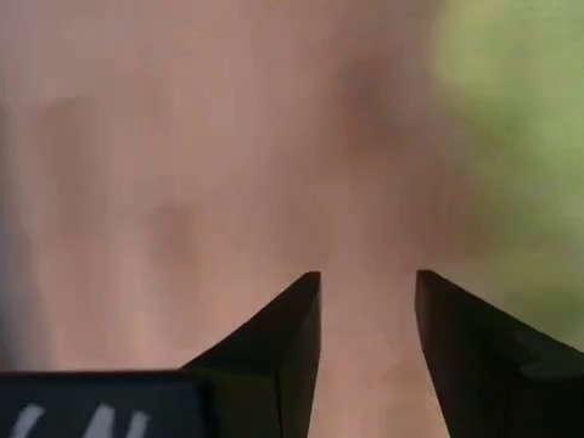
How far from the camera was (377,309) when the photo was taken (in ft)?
0.470

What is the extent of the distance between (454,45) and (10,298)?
11.32 inches

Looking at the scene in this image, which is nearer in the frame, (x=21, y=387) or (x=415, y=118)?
(x=21, y=387)

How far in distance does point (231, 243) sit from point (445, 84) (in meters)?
0.104

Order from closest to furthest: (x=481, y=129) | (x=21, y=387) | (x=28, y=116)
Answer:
1. (x=21, y=387)
2. (x=481, y=129)
3. (x=28, y=116)

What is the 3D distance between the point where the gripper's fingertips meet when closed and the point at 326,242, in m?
0.043

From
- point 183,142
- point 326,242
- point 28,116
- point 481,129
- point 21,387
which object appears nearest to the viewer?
point 21,387

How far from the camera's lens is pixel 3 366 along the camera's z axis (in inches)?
11.18

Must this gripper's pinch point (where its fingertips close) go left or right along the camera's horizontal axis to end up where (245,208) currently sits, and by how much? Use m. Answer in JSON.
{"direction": "left", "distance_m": 0.040}

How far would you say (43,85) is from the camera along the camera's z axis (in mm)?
211

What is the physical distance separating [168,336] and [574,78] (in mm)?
196

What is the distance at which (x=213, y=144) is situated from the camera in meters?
0.166

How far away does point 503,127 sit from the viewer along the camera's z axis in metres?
0.113

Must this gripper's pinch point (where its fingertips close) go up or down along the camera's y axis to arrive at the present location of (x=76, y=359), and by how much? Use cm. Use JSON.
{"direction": "down", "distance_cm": 6.3}

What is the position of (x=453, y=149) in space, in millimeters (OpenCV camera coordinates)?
(51, -22, 121)

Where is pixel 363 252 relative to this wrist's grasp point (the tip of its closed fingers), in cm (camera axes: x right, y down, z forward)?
(0.4, -0.7, 3.5)

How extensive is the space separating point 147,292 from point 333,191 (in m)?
0.114

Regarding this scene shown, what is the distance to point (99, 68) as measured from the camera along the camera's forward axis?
7.47 inches

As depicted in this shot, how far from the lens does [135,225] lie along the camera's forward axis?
197 mm

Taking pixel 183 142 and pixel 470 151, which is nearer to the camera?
pixel 470 151

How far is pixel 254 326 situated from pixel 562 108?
0.338ft

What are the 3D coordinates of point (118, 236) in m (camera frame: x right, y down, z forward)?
(-0.085, 0.009, 0.204)

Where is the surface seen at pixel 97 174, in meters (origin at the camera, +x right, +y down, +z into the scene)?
(-0.095, -0.022, 0.203)

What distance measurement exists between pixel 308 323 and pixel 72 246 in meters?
0.189

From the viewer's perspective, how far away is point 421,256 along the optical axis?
0.132 meters

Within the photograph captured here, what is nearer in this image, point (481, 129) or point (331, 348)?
point (481, 129)

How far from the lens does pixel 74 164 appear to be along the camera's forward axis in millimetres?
210
